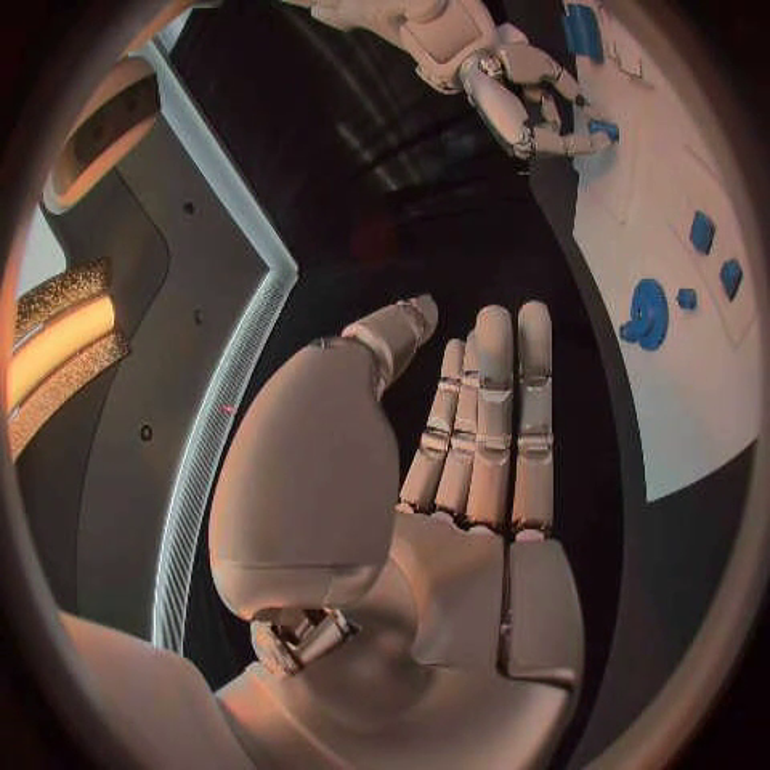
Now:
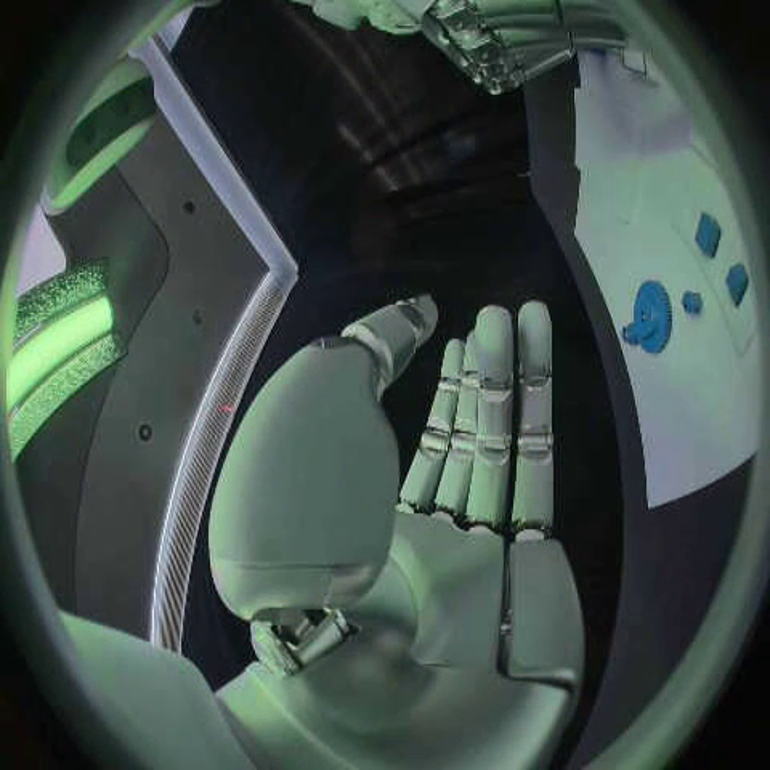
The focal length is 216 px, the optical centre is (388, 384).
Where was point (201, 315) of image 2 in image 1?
[201, 316]
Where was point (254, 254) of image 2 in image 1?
[254, 254]
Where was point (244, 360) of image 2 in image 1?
[244, 360]
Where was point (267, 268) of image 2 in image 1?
[267, 268]
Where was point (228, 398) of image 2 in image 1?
[228, 399]
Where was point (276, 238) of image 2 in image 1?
[276, 238]
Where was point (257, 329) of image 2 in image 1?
[257, 330]
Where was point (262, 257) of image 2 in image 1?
[262, 257]
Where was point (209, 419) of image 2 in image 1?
[210, 420]
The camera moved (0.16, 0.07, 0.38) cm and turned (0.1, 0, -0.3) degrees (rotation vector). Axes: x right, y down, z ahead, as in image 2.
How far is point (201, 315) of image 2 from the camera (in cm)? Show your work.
Same point in image 1: (201, 316)
Lens distortion: too large to triangulate
Depth ≈ 115.2 cm
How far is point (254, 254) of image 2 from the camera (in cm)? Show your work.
Same point in image 1: (254, 254)
Lens distortion: too large to triangulate
Depth ≈ 142.1 cm
